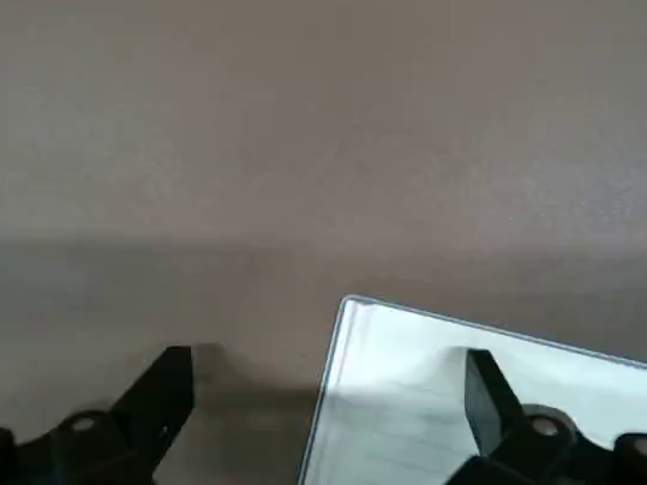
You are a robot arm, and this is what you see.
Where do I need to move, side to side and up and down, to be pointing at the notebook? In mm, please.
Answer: 19 right; 16 down
